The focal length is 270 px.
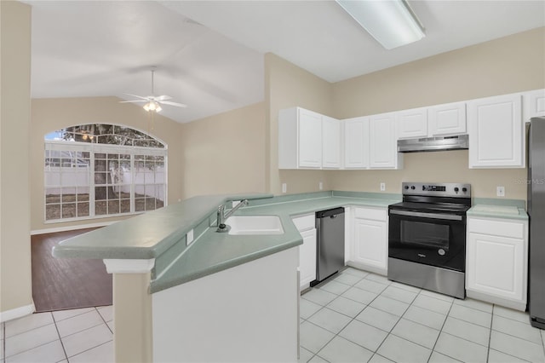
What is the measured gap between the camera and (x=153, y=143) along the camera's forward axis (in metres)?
8.11

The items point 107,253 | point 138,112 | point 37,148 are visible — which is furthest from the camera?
point 138,112

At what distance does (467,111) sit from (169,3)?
129 inches

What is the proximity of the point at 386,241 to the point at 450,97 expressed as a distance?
199 cm

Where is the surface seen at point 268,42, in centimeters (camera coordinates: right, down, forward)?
(-5, -168, 321)

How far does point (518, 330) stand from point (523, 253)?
0.65m

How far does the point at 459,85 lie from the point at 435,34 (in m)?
0.74

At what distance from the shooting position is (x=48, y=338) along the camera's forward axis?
2.13m

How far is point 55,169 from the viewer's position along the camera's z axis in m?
6.42

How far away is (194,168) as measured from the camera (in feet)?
26.6

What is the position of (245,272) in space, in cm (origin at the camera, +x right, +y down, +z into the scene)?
(-13, 42, 124)

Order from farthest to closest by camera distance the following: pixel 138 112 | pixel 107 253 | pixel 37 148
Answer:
pixel 138 112 > pixel 37 148 > pixel 107 253

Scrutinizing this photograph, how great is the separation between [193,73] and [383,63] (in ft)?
11.2

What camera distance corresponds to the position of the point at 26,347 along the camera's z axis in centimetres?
202

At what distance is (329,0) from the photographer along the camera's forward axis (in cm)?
247

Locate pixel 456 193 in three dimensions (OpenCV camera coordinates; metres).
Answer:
(2.25, 0.15, 3.24)

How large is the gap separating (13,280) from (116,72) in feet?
13.8

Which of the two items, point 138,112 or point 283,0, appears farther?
point 138,112

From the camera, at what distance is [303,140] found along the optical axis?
11.0ft

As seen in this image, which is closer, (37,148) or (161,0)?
(161,0)

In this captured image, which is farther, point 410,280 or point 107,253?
point 410,280

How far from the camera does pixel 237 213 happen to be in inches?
97.7

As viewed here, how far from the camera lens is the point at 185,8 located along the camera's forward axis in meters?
2.63
